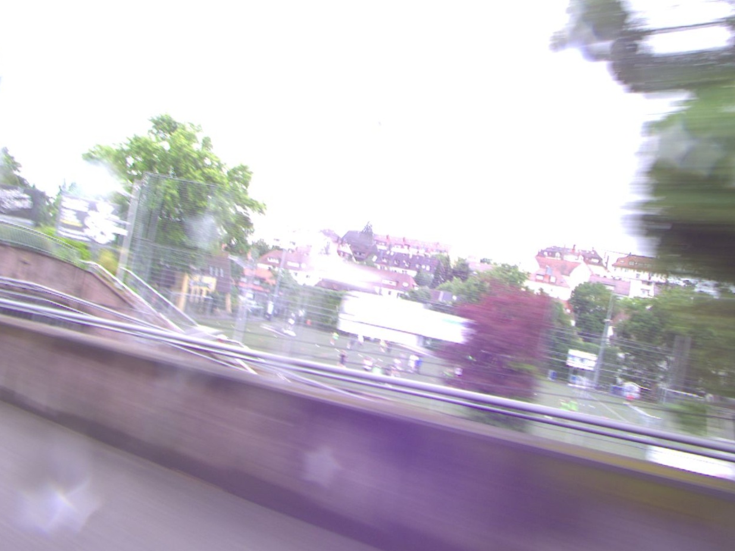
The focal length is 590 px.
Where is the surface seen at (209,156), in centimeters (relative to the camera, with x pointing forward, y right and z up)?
(5867, -1515, 1091)

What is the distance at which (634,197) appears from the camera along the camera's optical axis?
2874 mm

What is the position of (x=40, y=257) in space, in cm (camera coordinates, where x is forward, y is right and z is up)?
(2251, -1192, 57)

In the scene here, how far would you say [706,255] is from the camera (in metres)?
3.05

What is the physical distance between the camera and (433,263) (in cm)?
2406

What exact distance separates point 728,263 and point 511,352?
16771 mm

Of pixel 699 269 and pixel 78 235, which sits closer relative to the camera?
pixel 699 269

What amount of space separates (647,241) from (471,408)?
18972mm

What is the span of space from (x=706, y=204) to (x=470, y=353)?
1865cm

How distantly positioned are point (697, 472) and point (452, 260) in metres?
11.5

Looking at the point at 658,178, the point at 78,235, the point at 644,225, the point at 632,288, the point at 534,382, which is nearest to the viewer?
the point at 658,178

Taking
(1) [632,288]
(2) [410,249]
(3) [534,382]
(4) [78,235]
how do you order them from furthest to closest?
1. (4) [78,235]
2. (2) [410,249]
3. (3) [534,382]
4. (1) [632,288]

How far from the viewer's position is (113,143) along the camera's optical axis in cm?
5760

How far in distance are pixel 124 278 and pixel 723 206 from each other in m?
28.5

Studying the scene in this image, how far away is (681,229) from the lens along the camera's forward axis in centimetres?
309

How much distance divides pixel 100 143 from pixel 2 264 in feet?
152

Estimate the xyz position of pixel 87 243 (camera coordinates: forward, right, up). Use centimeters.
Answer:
(2859, -1300, 138)

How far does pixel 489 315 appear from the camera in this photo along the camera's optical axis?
21.1 m

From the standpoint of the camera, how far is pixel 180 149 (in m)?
55.2

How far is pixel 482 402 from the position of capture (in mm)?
20821

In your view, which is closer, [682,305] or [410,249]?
[682,305]

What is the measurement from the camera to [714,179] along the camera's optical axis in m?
2.68

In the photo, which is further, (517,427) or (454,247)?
(454,247)
